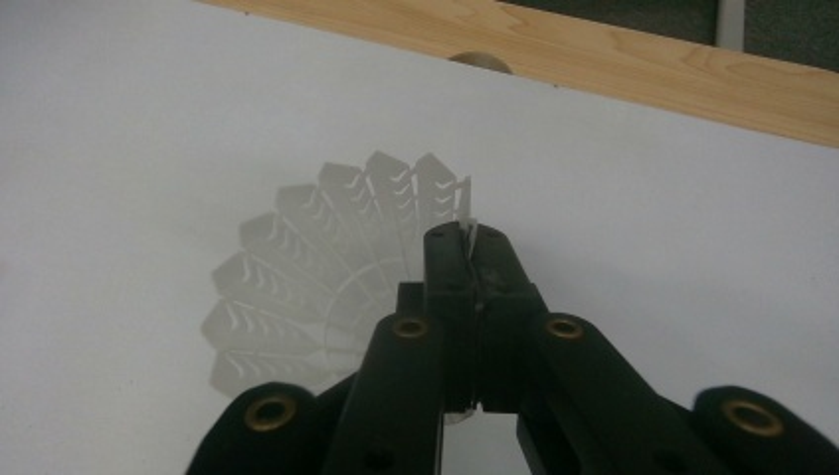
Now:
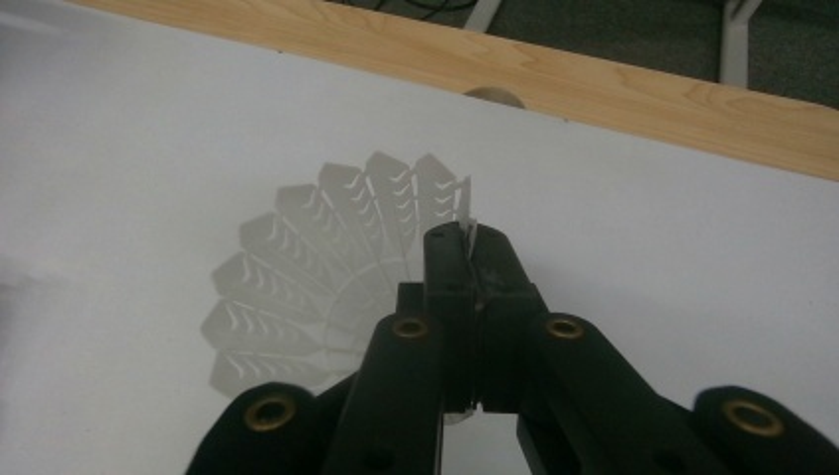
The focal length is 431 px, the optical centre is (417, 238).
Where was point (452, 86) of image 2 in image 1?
[434, 51]
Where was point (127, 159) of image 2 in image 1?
[77, 130]
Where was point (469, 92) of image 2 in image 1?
[454, 56]
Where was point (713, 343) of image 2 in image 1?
[709, 322]
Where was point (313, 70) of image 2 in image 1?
[283, 33]
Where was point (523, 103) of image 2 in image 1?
[510, 69]
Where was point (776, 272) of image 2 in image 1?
[777, 246]
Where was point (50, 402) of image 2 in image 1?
out of view
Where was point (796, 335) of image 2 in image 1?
[796, 313]
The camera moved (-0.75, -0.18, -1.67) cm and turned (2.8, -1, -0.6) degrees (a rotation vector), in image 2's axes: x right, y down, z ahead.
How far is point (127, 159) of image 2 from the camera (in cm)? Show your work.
Match in image 1: (77, 130)
Lens distortion: small
With the camera's turn undone = (77, 130) rotated by (-2.8, 1, 0.6) degrees = (94, 150)
Shift in x = 94 - 127 = -33 px
Pixels from centre = 94 - 417 = -323 px
Depth = (focal length · move right - pixels from centre · move ahead) / shift = (431 · (-0.75) - (-323) · (-1.67)) / (-33) = (-323.25 - 539.41) / (-33) = -862.66 / (-33) = 26.1 cm
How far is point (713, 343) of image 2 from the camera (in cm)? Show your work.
Match in image 1: (709, 322)
Lens distortion: small
With the camera's turn undone = (709, 322) rotated by (-2.8, 1, 0.6) degrees = (722, 348)
Shift in x = 722 - 713 = 9 px, too small to triangulate
Depth by eye ≈ 20.2 cm
